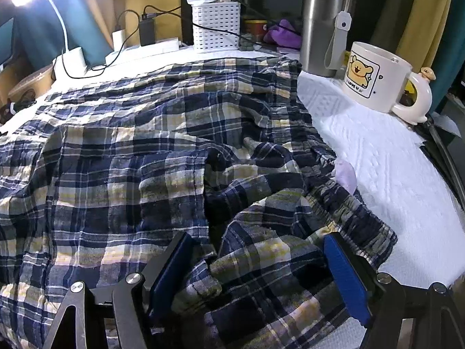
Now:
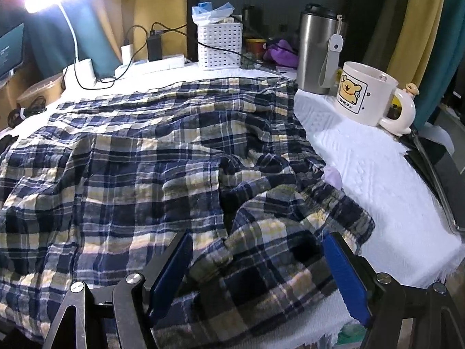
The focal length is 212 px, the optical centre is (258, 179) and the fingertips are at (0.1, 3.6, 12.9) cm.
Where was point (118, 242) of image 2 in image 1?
[90, 253]
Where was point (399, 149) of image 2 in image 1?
[414, 139]
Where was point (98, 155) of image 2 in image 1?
[69, 150]
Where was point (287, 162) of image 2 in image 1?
[290, 153]
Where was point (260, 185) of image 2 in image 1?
[257, 186]
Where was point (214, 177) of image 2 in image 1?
[198, 178]
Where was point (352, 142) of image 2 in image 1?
[364, 129]
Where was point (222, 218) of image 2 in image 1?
[207, 230]
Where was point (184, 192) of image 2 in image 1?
[164, 194]
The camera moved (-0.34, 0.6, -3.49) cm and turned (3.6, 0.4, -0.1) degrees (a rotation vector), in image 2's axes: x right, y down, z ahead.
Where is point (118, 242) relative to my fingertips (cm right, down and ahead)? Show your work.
In image 1: (90, 253)
Lens distortion: too large to triangulate
Depth by eye ≈ 12.6 cm
Right of the camera ≈ -10.3 cm
Down from the camera ≈ 4.6 cm
From the fingertips = (right, down, depth) − fingertips = (-10.3, 4.6, 12.6) − (0.1, 3.6, 12.9) = (-10.4, 1.0, -0.3) cm
Is that point where the fingertips would close? no
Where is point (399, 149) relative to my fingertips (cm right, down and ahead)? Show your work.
In image 1: (414, 139)
Lens distortion: too large to triangulate
Depth by eye ≈ 26.0 cm
Right of the camera ≈ 20.7 cm
Down from the camera ≈ -4.5 cm
From the fingertips = (right, down, depth) − fingertips = (20.7, -4.5, 26.0) − (0.1, 3.6, 12.9) = (20.6, -8.1, 13.1) cm
Is that point where the fingertips would close? no
